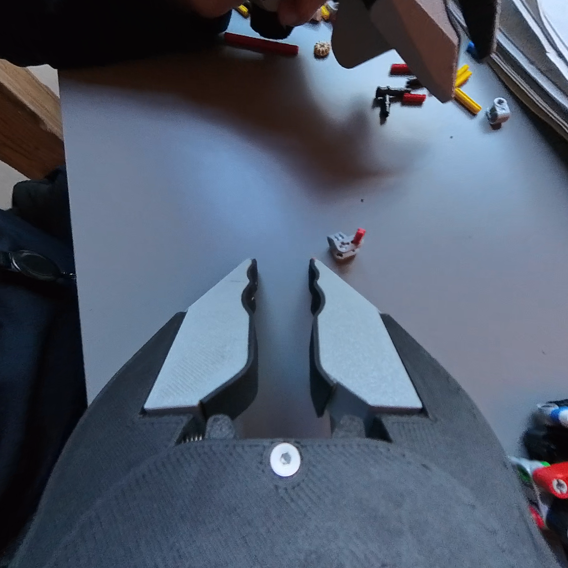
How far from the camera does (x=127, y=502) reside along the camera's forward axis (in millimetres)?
44

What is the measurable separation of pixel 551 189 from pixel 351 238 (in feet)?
0.426

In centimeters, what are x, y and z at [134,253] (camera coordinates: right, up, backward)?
(-9.8, 2.0, -16.5)

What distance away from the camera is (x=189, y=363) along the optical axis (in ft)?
0.244

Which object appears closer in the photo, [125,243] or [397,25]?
[397,25]

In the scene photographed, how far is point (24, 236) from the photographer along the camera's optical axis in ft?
0.712

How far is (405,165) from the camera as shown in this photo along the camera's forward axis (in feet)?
0.558

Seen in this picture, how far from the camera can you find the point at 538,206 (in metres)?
0.156

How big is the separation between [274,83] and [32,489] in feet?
1.178

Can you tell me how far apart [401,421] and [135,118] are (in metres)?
0.253

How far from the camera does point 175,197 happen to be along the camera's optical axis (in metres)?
0.175

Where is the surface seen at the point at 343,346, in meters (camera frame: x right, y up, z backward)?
(0.019, -0.020, -0.080)

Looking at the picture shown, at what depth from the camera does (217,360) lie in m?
0.075

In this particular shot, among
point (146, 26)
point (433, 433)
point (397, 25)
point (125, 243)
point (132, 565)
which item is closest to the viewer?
point (132, 565)

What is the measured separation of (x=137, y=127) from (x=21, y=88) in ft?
2.660

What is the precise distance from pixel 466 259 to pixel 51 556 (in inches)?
7.54

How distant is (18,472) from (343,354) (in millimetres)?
257

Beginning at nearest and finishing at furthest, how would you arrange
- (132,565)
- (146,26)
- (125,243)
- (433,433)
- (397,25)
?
(132,565) < (433,433) < (397,25) < (125,243) < (146,26)

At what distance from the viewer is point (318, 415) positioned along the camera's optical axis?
0.129 meters

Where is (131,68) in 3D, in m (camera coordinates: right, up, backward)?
(-0.126, 0.177, -0.209)

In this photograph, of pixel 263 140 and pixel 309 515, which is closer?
pixel 309 515

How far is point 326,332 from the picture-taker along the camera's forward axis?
85mm

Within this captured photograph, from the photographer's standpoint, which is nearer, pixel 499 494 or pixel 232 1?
pixel 499 494
